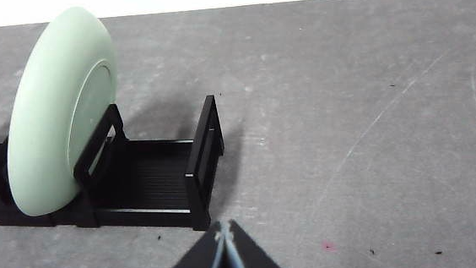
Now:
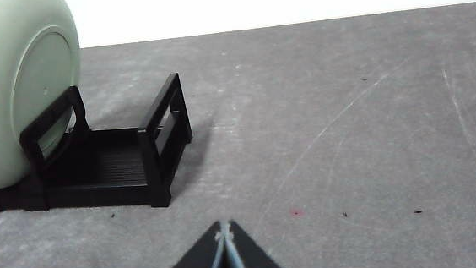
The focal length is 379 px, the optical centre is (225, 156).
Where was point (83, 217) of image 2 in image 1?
[132, 238]
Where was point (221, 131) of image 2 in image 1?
[252, 143]
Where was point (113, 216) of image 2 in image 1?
[159, 238]
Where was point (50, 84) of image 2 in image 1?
[94, 112]
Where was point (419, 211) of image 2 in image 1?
[440, 252]
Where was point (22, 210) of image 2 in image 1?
[74, 225]
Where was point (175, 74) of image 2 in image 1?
[212, 97]
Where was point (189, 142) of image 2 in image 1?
[222, 154]
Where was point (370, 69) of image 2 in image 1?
[399, 71]
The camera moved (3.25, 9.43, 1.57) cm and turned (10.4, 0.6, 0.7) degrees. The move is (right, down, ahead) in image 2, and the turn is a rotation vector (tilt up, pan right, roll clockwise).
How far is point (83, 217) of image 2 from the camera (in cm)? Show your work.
Match in image 1: (132, 238)
Lens distortion: small
With the camera's turn undone = (132, 238) rotated by (-10.4, -0.6, -0.7) degrees = (124, 315)
Shift in y = 315 − 217 = 98 px
Pixels from centre = 315 − 156 = 159 px
Depth = (focal length × move down − pixels from centre × move ahead) / shift = (379 × 9.43 − 159 × 1.57) / 98 = (3573.97 − 249.63) / 98 = 3324.34 / 98 = 33.9 cm
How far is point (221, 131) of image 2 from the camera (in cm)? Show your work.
Match in image 1: (252, 143)
Lens distortion: small
With the camera's turn undone = (252, 143) rotated by (-10.4, -0.6, -0.7) degrees = (249, 212)
Shift in y = 212 − 131 = 81 px
Pixels from centre = 212 − 156 = 56 px
Depth = (focal length × move down − pixels from centre × move ahead) / shift = (379 × 9.43 − 56 × 1.57) / 81 = (3573.97 − 87.92) / 81 = 3486.05 / 81 = 43.0 cm
